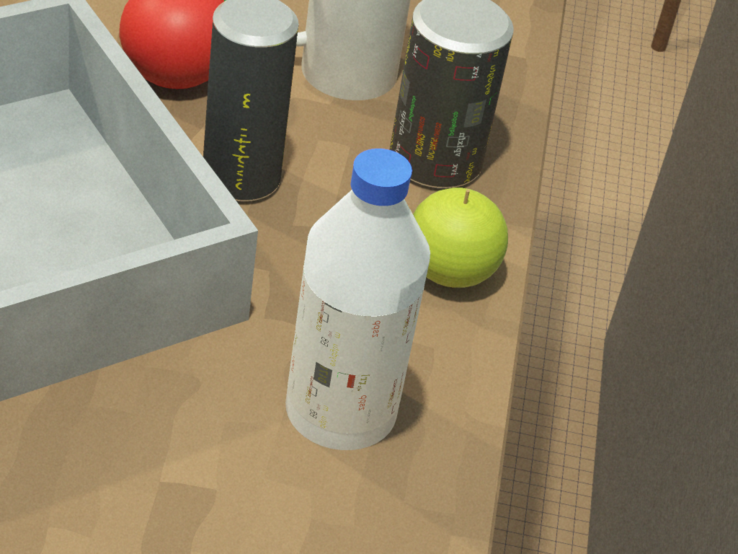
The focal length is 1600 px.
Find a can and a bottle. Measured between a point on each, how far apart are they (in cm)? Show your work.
Can: at (450, 89), depth ≈ 103.5 cm
Bottle: at (358, 309), depth ≈ 84.2 cm
Gap across the image ≈ 15.0 cm
Depth gap = 103.5 − 84.2 = 19.3 cm
Distance = √(gap across the image² + depth gap²) = √(15.0² + 19.3²) = 24.4 cm
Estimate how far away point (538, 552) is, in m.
2.063
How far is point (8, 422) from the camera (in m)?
0.905
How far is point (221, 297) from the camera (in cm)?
95.8
